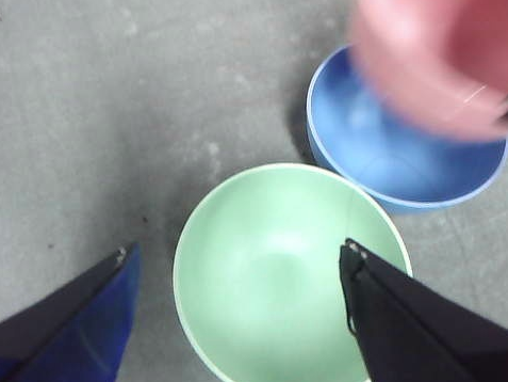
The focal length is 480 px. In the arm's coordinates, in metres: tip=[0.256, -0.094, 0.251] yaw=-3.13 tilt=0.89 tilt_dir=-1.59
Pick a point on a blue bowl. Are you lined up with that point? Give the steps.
Blue bowl: at (414, 171)
Where the gripper would land, going straight down: (234, 361)
Gap right in the picture ≈ 0.152 m
Gap up in the picture ≈ 0.153 m
Picture right, in the arm's axes = (cos(yaw), sin(yaw)) = (cos(-3.13), sin(-3.13)) = (-1.000, -0.012)
Picture up, in the arm's axes = (-sin(yaw), cos(yaw)) = (0.012, -1.000)
Move = gap right × picture right + gap up × picture up = 0.152 × (-1.000, -0.012) + 0.153 × (0.012, -1.000) = (-0.150, -0.155) m
Goal = tip + move = (0.256, -0.094) + (-0.150, -0.155) = (0.106, -0.249) m
Distance to move = √((-0.150)² + (-0.155)²) = 0.216 m
Lined up (within 0.02 m)? 0.216 ≥ 0.02, so no
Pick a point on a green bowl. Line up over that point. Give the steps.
Green bowl: at (258, 293)
Where the gripper would land, going straight down: (234, 361)
Gap right in the picture ≈ 0.018 m
Gap up in the picture ≈ 0.052 m
Picture right, in the arm's axes = (cos(yaw), sin(yaw)) = (cos(-3.13), sin(-3.13)) = (-1.000, -0.012)
Picture up, in the arm's axes = (-sin(yaw), cos(yaw)) = (0.012, -1.000)
Move = gap right × picture right + gap up × picture up = 0.018 × (-1.000, -0.012) + 0.052 × (0.012, -1.000) = (-0.017, -0.052) m
Goal = tip + move = (0.256, -0.094) + (-0.017, -0.052) = (0.239, -0.146) m
Distance to move = √((-0.017)² + (-0.052)²) = 0.055 m
Already lined up (within 0.02 m)? 0.055 ≥ 0.02, so no
